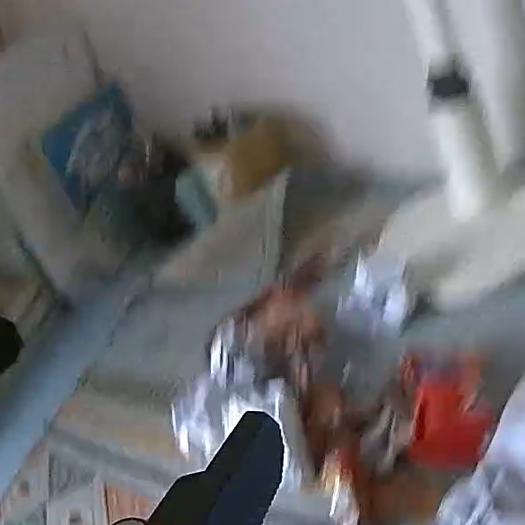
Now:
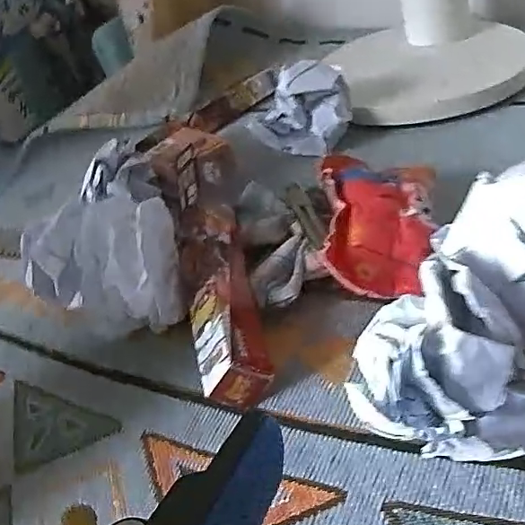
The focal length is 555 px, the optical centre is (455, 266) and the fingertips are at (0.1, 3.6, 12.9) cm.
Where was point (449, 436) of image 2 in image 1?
out of view
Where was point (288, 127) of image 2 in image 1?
[369, 312]
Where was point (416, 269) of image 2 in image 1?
[474, 452]
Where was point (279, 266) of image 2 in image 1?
[378, 442]
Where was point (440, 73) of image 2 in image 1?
[483, 247]
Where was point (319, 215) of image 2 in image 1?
[402, 398]
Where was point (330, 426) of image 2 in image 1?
out of view
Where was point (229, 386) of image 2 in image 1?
out of view
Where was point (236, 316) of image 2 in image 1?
[354, 484]
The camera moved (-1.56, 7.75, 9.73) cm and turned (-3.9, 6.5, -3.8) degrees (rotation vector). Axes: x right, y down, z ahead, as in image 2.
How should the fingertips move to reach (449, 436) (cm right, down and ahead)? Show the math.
In image 1: out of view, so can't triangulate
Depth by eye ≈ 14.6 cm
Right of the camera = (x - centre x) * depth / focal length = (449 - 455) * 14.6 / 555 = -0.2 cm
Down from the camera = (y - centre y) * depth / focal length = (436 - 266) * 14.6 / 555 = 4.5 cm
Offset = (right, down, depth) - fingertips = (-0.2, 4.5, 14.6) - (0.1, 3.6, 12.9) = (-0.3, 0.9, 1.7) cm
Would the fingertips close on that exact spot? maybe
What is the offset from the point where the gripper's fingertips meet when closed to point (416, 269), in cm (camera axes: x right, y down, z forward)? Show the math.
In image 1: (474, 452)
Lens distortion: too large to triangulate
Depth by eye ≈ 20.0 cm
Right of the camera = (x - centre x) * depth / focal length = (416 - 455) * 20.0 / 555 = -1.4 cm
Down from the camera = (y - centre y) * depth / focal length = (269 - 266) * 20.0 / 555 = 0.1 cm
Offset = (right, down, depth) - fingertips = (-1.4, 0.1, 20.0) - (0.1, 3.6, 12.9) = (-1.5, -3.5, 7.1) cm
Would the fingertips close on that exact spot? no
